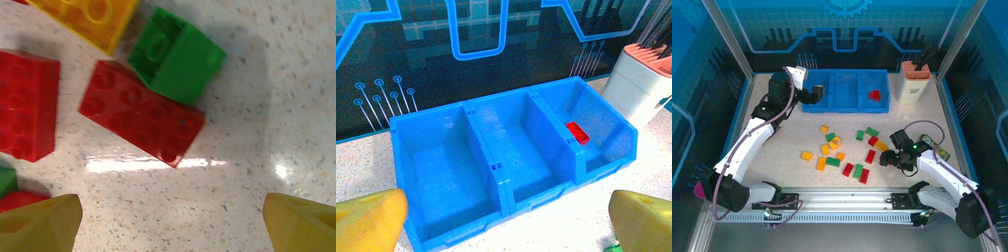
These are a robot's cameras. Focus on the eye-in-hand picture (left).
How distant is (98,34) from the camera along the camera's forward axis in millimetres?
97

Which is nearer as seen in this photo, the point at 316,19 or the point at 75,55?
the point at 316,19

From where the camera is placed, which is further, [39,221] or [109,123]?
[109,123]

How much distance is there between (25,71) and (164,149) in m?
0.087

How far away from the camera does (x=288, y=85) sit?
0.108m

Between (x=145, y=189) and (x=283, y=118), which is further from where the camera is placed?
(x=145, y=189)

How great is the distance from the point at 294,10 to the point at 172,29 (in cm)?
6.0

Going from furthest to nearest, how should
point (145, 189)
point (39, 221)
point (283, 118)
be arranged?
point (145, 189)
point (283, 118)
point (39, 221)

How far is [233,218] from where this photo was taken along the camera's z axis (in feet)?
0.450

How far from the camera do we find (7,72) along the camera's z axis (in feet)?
0.372

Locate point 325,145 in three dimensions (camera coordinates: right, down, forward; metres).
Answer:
(0.088, 0.010, 0.113)

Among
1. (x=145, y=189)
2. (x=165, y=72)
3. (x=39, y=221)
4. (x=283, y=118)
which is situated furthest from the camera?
(x=145, y=189)

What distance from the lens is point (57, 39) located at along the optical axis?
0.400ft

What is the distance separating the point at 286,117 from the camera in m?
0.113

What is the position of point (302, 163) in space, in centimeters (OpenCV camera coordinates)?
(7.8, 2.1, 11.8)

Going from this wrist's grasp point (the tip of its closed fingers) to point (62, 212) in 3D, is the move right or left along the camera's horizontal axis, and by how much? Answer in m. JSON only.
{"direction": "left", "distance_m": 0.043}

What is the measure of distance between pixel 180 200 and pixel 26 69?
0.122m

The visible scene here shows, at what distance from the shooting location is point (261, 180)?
0.412ft

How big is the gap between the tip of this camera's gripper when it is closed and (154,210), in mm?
59

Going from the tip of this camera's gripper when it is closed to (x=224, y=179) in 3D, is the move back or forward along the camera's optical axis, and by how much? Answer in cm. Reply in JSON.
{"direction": "forward", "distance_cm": 3.7}

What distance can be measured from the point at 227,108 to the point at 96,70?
7.3 cm

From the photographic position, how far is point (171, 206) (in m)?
0.143

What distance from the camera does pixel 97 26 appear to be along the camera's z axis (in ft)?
0.317

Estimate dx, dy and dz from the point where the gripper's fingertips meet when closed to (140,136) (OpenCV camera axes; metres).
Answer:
(-0.016, -0.030, 0.015)

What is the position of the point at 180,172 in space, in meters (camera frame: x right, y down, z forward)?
(0.008, 0.029, 0.134)

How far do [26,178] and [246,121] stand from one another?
0.545 feet

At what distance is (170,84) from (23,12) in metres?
0.103
